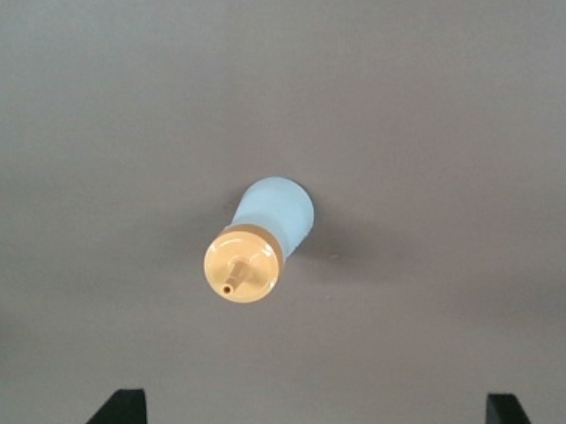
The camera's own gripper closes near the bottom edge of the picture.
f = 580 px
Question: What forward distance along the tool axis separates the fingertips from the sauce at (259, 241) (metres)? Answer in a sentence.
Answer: In the pointing direction, the distance still to close between the jaws and the sauce at (259, 241) is 0.236 metres.

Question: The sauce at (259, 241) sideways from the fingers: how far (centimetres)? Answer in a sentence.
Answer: The lateral move that lines the hand up with the sauce at (259, 241) is 5.6 centimetres left.

